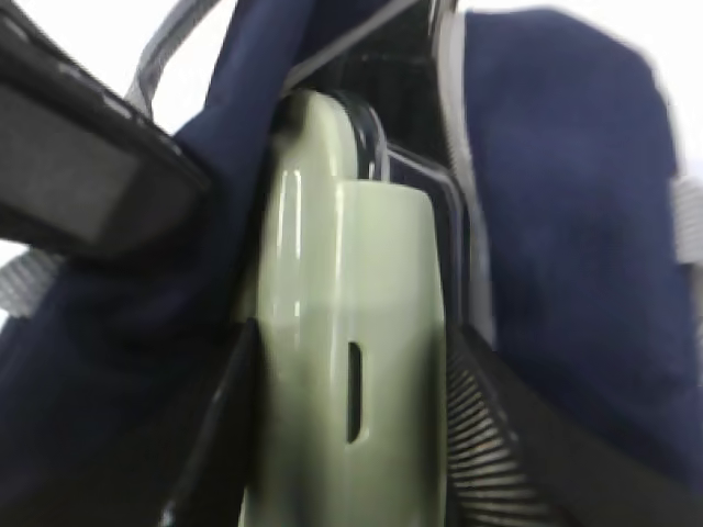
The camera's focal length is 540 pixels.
Input: Range to the lunch box at (346, 363)?
Output: It's 9.8cm away.
Input: Which is more close to camera, pixel (103, 286) or pixel (100, 458)?
Output: I'd say pixel (100, 458).
Input: Please report the distance between the lens and pixel (320, 108).
Output: 11.7cm, roughly.
Input: So how far away from us is pixel (390, 237) in this picture?
Output: Estimated at 10.5cm.
Input: Let me know the depth of pixel (490, 352).
Output: 10.1cm from the camera.
Input: Need depth of pixel (325, 304) from the camera.
Output: I'd estimate 10.2cm.
Input: What's the depth to pixel (344, 125)?
Output: 11.4cm from the camera.
